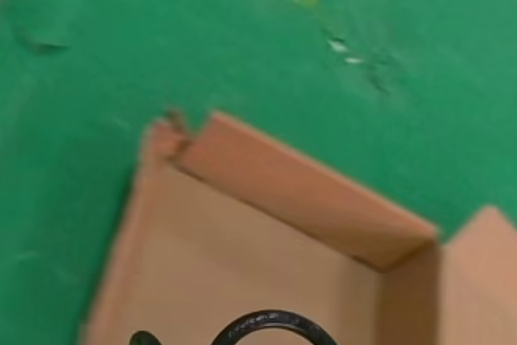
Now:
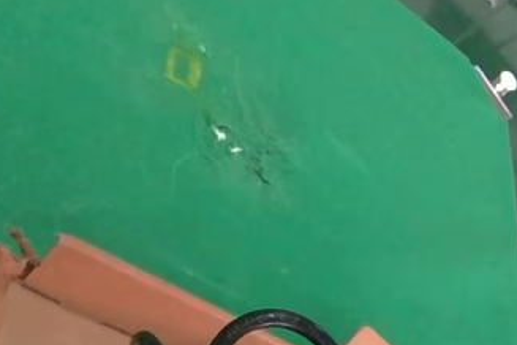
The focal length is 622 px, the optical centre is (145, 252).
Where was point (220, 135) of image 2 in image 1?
[336, 47]
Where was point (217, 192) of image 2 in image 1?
[338, 97]
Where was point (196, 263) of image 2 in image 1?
[323, 157]
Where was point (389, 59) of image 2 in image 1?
out of view
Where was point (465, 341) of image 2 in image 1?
out of view
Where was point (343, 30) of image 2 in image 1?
out of view
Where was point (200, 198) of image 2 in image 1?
[322, 102]
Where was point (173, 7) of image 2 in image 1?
out of view
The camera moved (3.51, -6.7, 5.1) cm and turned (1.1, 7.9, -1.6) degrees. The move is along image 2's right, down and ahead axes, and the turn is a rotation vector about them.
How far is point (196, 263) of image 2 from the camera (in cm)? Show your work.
In image 1: (323, 157)
Lens distortion: small
Corrected for the turn = (323, 157) rotated by (-1.1, -7.9, 1.6) degrees = (235, 175)
Disparity in y = 175 - 263 = -88 px
Pixels from centre = 175 - 252 = -77 px
Depth = (focal length × move down - pixels from centre × move ahead) / disparity = (622 × (-6.7) - (-77) × 5.1) / (-88) = (-4167.4 - (-392.7)) / (-88) = -3774.7 / (-88) = 42.9 cm
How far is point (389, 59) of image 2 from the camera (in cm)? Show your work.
In image 1: out of view, so can't triangulate
Estimated depth ≈ 67.3 cm
